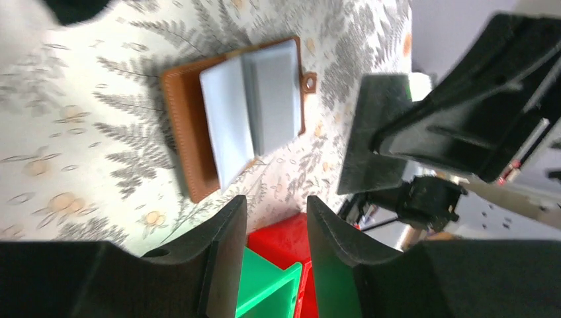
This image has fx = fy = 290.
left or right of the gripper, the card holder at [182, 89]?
Looks like left.
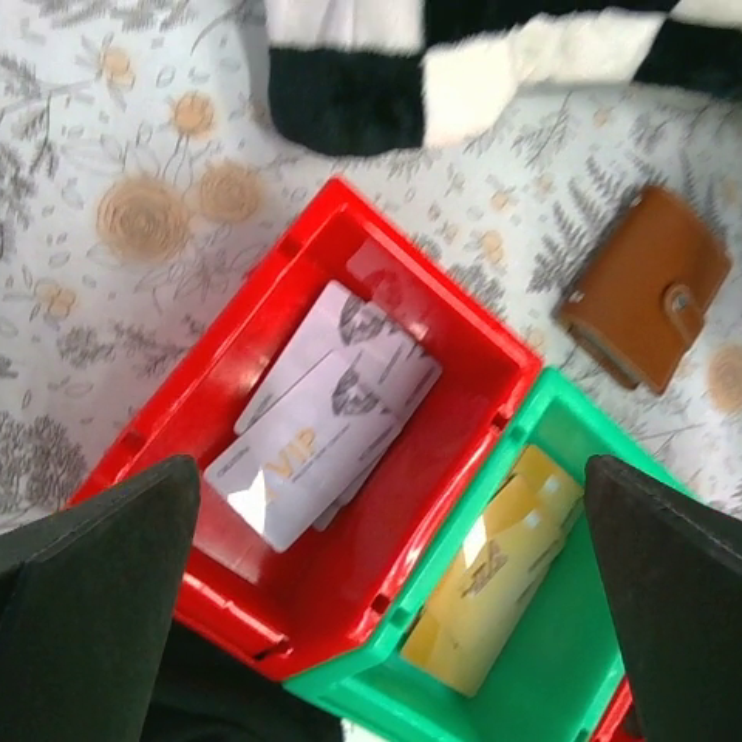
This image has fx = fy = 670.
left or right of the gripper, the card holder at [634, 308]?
Looks like right.
